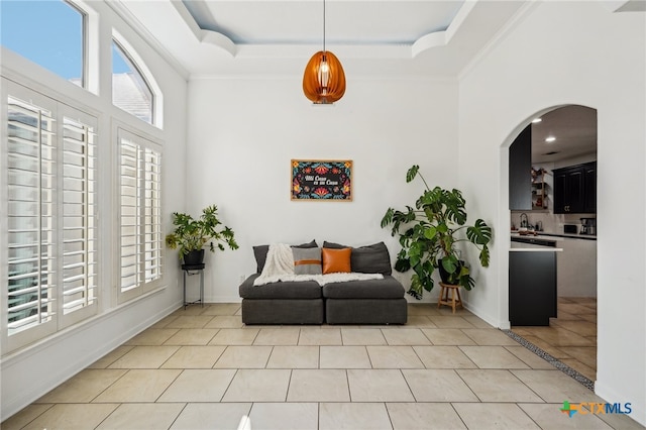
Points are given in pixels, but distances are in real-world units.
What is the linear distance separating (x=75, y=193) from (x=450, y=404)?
332 centimetres

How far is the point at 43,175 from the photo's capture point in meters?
2.25

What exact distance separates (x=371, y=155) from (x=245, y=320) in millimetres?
2870

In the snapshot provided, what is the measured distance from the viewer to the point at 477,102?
4.15 m

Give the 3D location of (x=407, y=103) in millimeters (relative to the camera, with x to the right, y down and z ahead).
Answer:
(1260, -1667, 4719)

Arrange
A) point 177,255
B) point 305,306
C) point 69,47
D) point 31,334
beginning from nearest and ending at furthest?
point 31,334 < point 69,47 < point 305,306 < point 177,255

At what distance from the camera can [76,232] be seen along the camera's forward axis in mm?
2621

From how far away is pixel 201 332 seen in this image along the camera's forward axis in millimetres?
3506

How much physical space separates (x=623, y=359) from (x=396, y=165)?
3.27 metres

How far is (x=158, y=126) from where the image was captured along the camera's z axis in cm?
406

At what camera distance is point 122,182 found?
3258mm

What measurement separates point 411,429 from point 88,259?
2.85 m

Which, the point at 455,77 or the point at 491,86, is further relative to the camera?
the point at 455,77

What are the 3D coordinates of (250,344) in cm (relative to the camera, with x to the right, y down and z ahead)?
(-73, 131, 318)

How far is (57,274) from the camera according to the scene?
238 cm

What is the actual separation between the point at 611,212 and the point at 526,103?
4.78ft

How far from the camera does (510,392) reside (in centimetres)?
231

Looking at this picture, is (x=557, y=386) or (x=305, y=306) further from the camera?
(x=305, y=306)

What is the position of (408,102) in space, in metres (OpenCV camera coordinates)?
(1.28, -1.68, 4.72)

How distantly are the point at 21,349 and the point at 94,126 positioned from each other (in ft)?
5.95

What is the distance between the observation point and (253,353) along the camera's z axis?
297cm

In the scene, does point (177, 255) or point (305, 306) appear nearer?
point (305, 306)

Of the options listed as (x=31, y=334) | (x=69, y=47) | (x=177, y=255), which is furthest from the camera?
(x=177, y=255)
